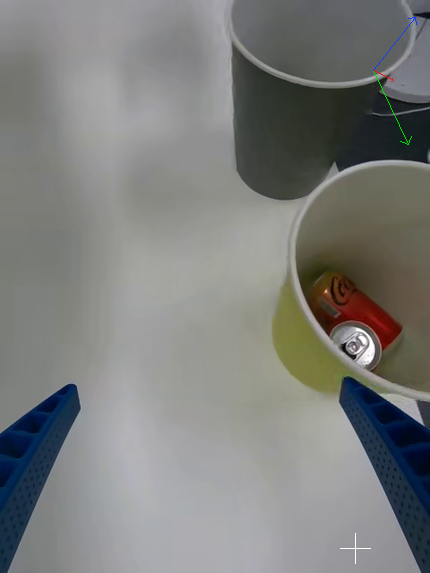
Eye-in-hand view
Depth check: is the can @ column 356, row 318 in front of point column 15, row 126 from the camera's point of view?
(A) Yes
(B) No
A
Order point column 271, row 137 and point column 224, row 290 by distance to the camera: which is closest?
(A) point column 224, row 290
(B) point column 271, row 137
B
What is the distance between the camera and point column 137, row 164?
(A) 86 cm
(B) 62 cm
B
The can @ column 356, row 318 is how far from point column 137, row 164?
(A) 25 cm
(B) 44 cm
B
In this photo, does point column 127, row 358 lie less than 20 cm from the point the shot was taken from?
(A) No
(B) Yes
A
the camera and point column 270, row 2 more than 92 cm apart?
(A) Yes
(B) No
B
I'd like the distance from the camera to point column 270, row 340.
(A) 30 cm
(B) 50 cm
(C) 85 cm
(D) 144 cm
B
